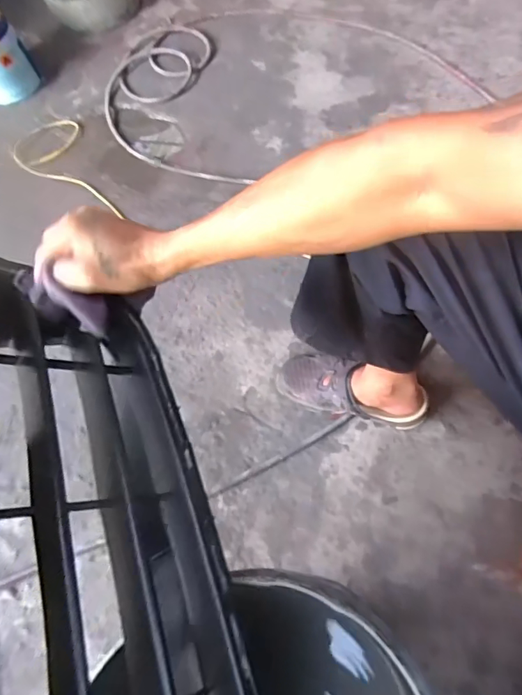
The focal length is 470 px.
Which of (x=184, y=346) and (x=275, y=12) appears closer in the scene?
(x=184, y=346)

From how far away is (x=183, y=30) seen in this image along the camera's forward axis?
1310mm

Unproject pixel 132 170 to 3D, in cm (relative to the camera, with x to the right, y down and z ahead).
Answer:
(-30.6, -44.1, 119.5)

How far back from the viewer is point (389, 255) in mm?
418

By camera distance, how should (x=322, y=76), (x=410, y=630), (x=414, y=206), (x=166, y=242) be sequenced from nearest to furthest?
(x=414, y=206) < (x=166, y=242) < (x=410, y=630) < (x=322, y=76)

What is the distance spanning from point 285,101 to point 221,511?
3.221 ft

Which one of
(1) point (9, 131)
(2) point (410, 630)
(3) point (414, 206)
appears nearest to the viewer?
(3) point (414, 206)

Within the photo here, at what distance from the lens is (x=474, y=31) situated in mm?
1143

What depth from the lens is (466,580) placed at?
68.3cm

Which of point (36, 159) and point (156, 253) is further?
point (36, 159)

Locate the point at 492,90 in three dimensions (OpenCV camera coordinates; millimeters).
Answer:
(620, -687, 1149)

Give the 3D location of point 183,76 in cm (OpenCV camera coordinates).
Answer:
(-20.0, -73.2, 127.3)

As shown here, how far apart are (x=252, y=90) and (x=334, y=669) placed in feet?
4.01

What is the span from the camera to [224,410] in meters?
0.90

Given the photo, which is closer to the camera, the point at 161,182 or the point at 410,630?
the point at 410,630

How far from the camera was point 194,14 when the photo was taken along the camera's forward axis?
135.6 centimetres

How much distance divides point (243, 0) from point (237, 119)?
1.419 feet

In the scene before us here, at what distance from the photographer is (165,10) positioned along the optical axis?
1.37m

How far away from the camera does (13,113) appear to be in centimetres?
131.8

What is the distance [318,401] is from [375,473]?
15.4cm

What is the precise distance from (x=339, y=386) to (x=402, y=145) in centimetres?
52.7

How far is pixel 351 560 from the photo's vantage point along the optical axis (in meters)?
0.73

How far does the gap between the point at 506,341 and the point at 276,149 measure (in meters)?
0.91
